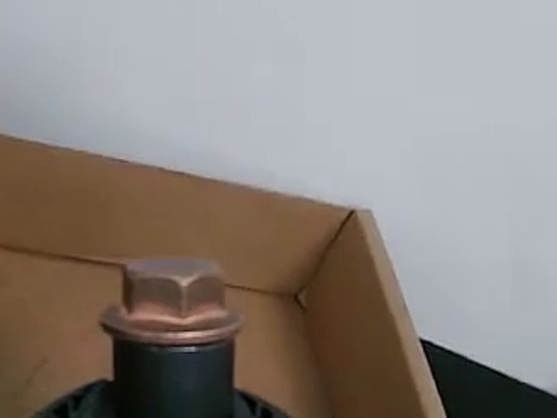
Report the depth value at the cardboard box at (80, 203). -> ~21.8 cm
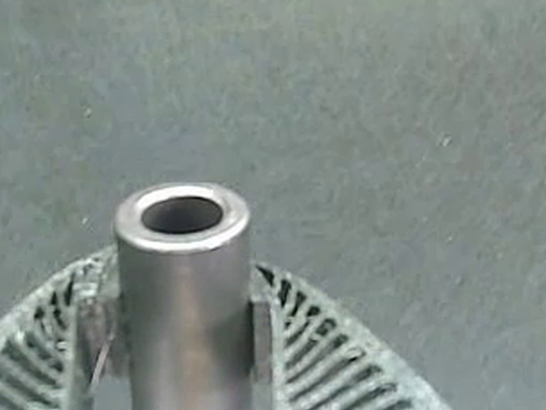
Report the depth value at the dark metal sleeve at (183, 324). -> ~11.4 cm
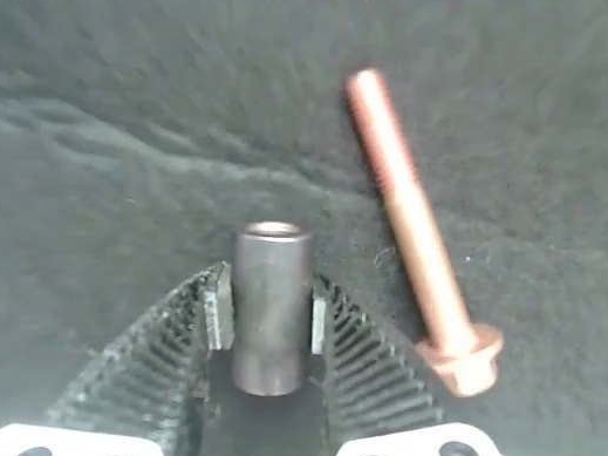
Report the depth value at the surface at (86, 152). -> ~13.8 cm
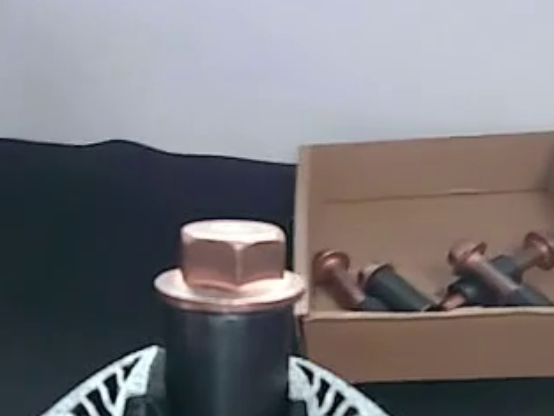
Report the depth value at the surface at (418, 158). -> ~44.5 cm
